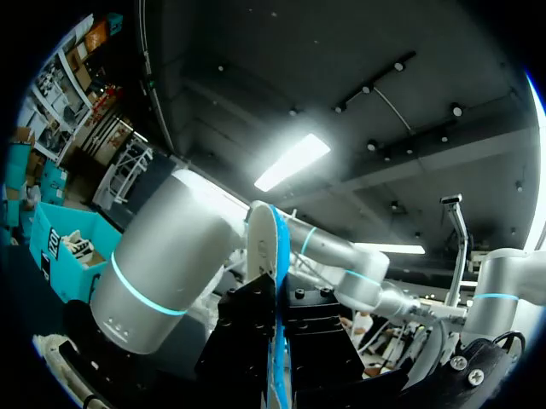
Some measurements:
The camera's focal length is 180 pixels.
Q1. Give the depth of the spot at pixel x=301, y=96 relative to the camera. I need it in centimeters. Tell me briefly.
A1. The range from the camera to the spot at pixel x=301, y=96 is 178.4 cm.

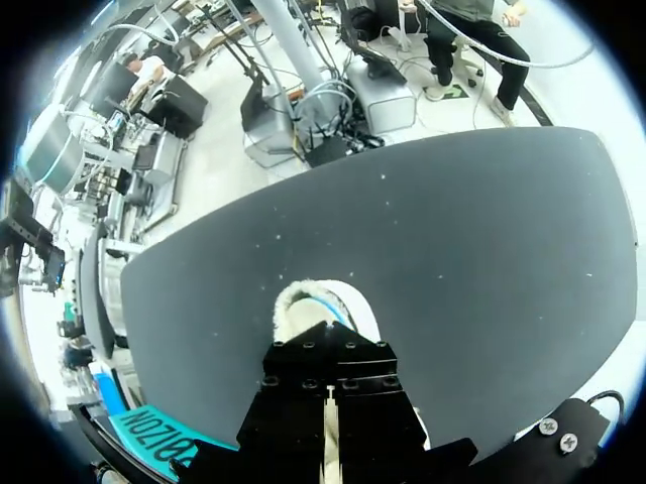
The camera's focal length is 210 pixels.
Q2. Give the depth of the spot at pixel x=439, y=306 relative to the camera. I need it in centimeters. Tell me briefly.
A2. The range from the camera to the spot at pixel x=439, y=306 is 17.0 cm.

